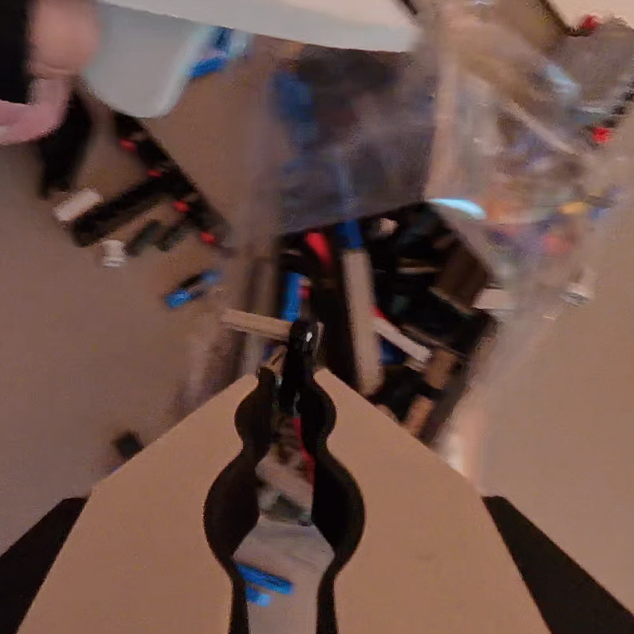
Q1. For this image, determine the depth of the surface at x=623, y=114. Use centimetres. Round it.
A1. About 29 centimetres.

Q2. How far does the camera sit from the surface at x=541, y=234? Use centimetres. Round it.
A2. About 23 centimetres.

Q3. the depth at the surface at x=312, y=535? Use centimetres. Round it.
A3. About 22 centimetres.

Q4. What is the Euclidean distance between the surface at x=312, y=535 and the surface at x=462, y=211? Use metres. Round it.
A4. About 0.12 metres.

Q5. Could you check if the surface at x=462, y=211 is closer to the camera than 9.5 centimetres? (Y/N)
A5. N.

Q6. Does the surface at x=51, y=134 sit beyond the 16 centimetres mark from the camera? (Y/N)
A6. Y.

